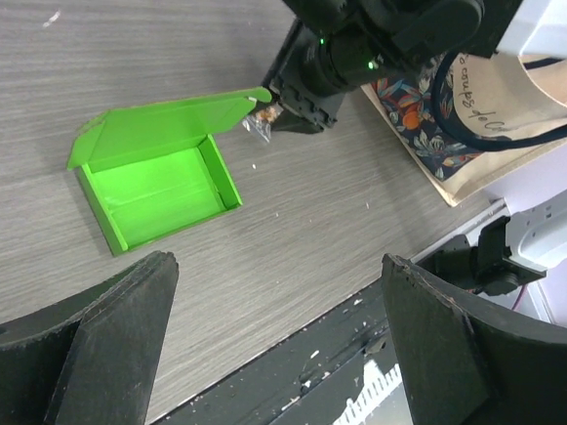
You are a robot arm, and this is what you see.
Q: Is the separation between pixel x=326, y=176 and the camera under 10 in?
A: no
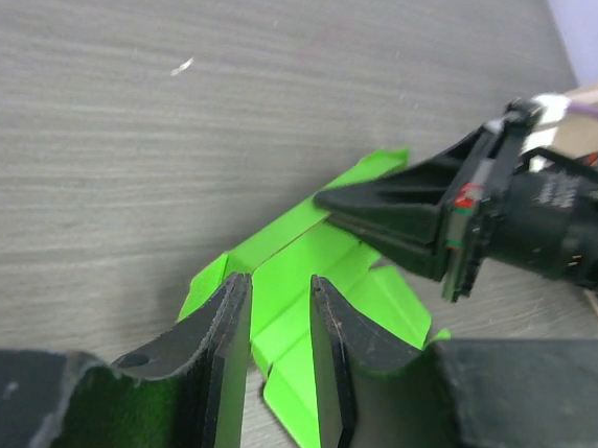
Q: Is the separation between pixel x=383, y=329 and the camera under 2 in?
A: no
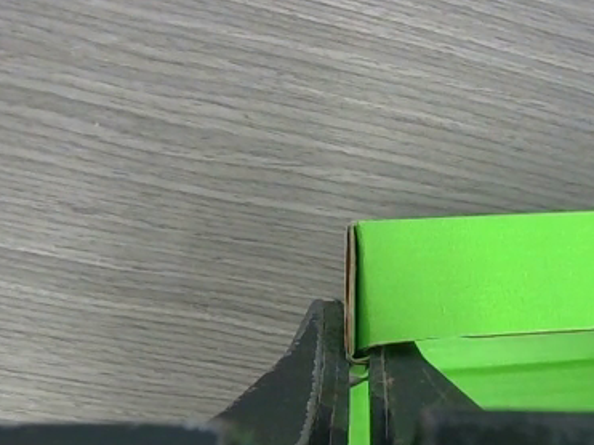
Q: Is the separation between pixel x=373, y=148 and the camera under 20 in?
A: yes
